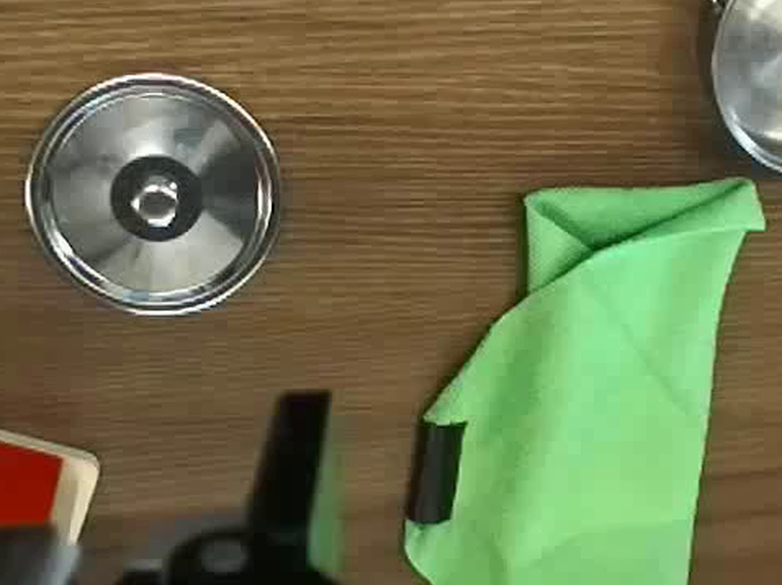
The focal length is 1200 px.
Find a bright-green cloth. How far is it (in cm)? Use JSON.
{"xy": [553, 561], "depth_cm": 53.9}
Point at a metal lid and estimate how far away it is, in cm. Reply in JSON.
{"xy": [154, 172], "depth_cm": 45.8}
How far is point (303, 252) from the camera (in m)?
0.486
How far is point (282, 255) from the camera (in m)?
0.485
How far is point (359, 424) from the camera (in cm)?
51.7
